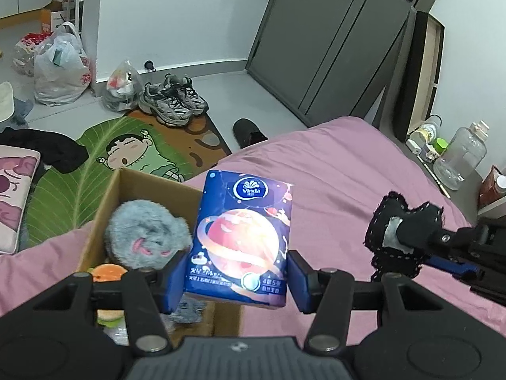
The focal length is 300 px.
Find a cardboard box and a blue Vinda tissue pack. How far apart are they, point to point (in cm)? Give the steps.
Cardboard box: at (127, 184), depth: about 30.5 cm
Blue Vinda tissue pack: at (242, 236), depth: about 13.3 cm
Difference in the image plane: about 12.4 cm
Depth difference = 30.5 - 13.3 = 17.2 cm
Total distance = sqrt(difference in the image plane^2 + depth difference^2) = sqrt(12.4^2 + 17.2^2) = 21.2 cm
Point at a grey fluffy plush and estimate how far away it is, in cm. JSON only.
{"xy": [143, 234], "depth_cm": 28.2}
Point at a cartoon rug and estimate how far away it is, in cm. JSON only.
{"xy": [134, 141], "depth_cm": 105.4}
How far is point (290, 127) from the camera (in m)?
1.43
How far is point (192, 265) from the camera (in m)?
0.13
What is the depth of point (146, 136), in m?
1.08
